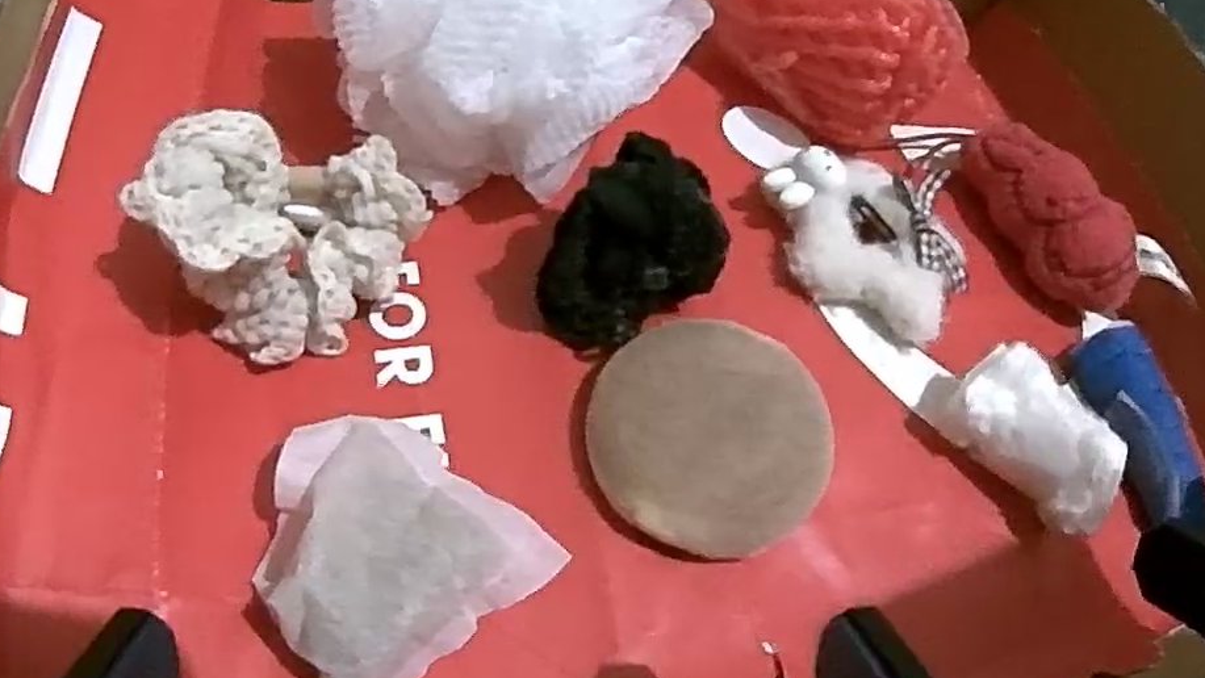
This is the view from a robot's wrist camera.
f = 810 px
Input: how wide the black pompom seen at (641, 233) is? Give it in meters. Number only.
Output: 0.048
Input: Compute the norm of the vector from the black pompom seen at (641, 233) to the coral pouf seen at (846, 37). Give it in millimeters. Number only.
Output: 107
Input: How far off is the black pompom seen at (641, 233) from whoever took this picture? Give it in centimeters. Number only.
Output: 16.0
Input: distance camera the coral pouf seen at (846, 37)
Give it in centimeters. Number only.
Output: 20.0
